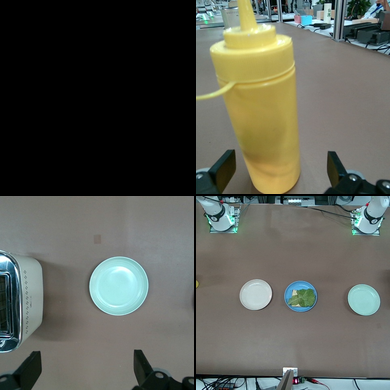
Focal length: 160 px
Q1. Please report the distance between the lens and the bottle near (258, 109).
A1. Somewhere near 111 millimetres.

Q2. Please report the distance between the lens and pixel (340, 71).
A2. Somewhere near 474 millimetres.

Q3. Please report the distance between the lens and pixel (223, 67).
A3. Somewhere near 99 millimetres.

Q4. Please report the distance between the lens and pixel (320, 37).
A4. Somewhere near 948 millimetres.

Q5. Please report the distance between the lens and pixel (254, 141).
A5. Somewhere near 129 millimetres.

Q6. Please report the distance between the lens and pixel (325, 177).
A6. Somewhere near 192 millimetres.

